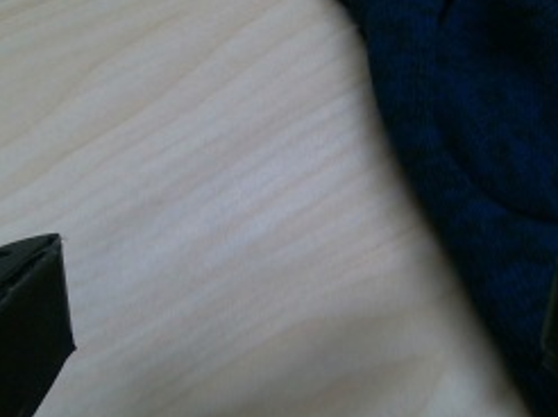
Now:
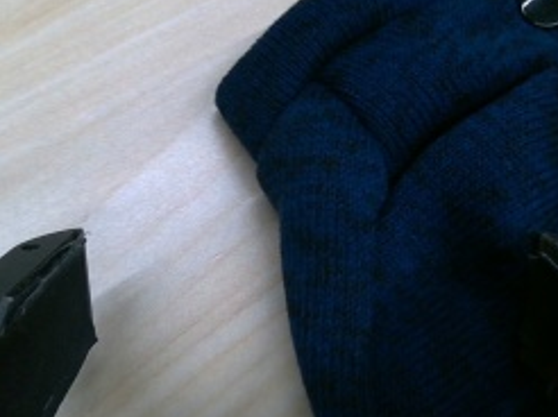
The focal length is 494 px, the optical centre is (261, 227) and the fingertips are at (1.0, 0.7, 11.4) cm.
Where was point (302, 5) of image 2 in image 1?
out of view
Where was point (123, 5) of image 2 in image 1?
out of view
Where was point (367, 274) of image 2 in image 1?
[439, 67]
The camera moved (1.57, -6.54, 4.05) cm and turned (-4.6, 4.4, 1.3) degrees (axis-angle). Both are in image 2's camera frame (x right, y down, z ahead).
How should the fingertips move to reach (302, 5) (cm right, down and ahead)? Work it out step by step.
Match in image 1: out of view, so can't triangulate
Depth ≈ 10.1 cm
Right of the camera = (x - centre x) × depth / focal length = (302 - 261) × 10.1 / 494 = 0.8 cm
Down from the camera = (y - centre y) × depth / focal length = (5 - 227) × 10.1 / 494 = -4.5 cm
From the fingertips = (right, down, depth) - fingertips = (0.8, -4.5, 10.1) - (1.0, 0.7, 11.4) = (-0.2, -5.2, -1.3) cm
Between the fingers? no
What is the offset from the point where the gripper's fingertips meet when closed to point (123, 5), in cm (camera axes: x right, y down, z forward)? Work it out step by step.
Match in image 1: out of view, so can't triangulate
Depth ≈ 13.3 cm
Right of the camera = (x - centre x) × depth / focal length = (123 - 261) × 13.3 / 494 = -3.7 cm
Down from the camera = (y - centre y) × depth / focal length = (5 - 227) × 13.3 / 494 = -6.0 cm
From the fingertips = (right, down, depth) - fingertips = (-3.7, -6.0, 13.3) - (1.0, 0.7, 11.4) = (-4.7, -6.7, 1.9) cm
Between the fingers? no
